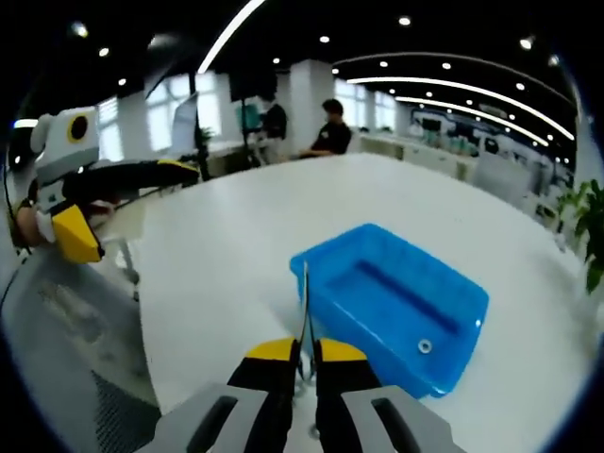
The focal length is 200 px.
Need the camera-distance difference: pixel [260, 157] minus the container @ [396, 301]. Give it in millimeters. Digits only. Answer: 1934
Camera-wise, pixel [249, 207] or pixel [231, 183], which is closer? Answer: pixel [249, 207]
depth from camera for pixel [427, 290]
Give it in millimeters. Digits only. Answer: 180
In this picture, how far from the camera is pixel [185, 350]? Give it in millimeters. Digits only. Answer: 145
